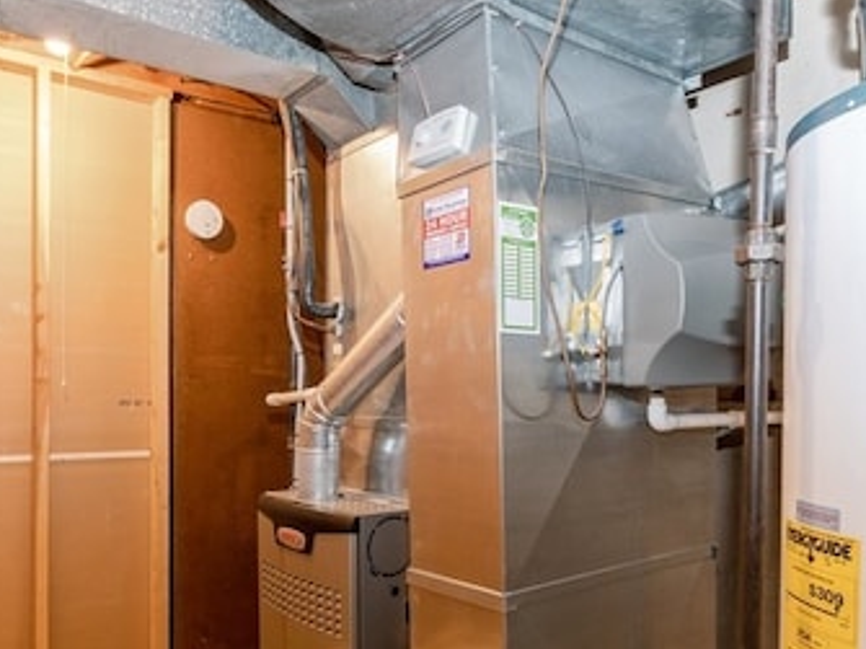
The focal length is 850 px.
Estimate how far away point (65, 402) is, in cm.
231.4
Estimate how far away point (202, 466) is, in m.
2.474
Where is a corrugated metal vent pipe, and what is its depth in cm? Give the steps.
Pixel: (339, 402)
Opposite edges: (293, 487), (401, 296)
Size in pixels = sqrt((401 - 293)^2 + (487 - 296)^2) = 219 px
Physical size ≈ 46.5 cm
Depth = focal length * physical size / size in pixels = 850 * 46.5 / 219 = 180.5 cm
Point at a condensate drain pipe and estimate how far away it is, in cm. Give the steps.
Pixel: (696, 417)
Opposite edges: (647, 414), (779, 420)
Size in pixels = sqrt((779 - 647)^2 + (420 - 414)^2) = 132 px
Physical size ≈ 22.7 cm
Depth = focal length * physical size / size in pixels = 850 * 22.7 / 132 = 146.2 cm
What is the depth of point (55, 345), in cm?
229.0
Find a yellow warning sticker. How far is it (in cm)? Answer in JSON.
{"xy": [823, 614], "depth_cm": 97.2}
